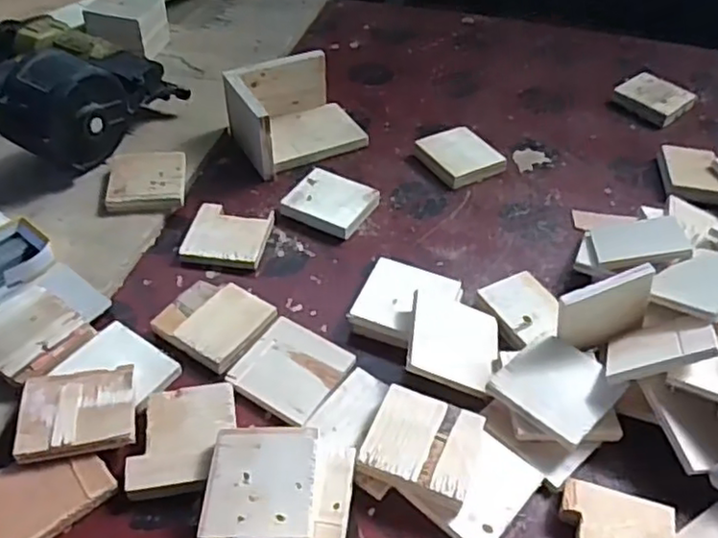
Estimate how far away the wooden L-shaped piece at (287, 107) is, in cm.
87.4
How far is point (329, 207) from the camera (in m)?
0.783
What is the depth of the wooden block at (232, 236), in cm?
75.0
